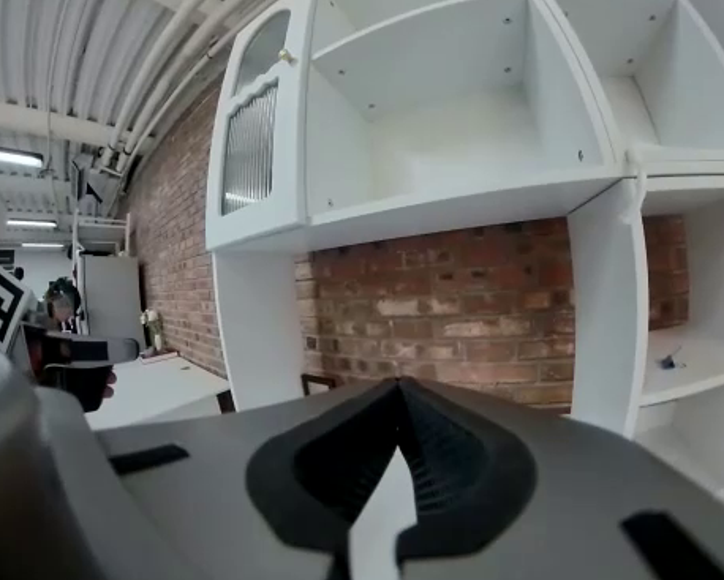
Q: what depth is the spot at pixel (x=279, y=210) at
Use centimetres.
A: 35.2 cm
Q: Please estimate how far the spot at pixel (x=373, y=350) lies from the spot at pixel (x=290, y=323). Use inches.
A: 9.7 in
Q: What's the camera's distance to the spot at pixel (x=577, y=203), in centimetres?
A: 25.2 cm
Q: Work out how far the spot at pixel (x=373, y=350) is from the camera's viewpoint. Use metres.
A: 0.677 m
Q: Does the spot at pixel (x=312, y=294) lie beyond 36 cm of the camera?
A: yes
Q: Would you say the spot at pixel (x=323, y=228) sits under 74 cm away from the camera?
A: yes
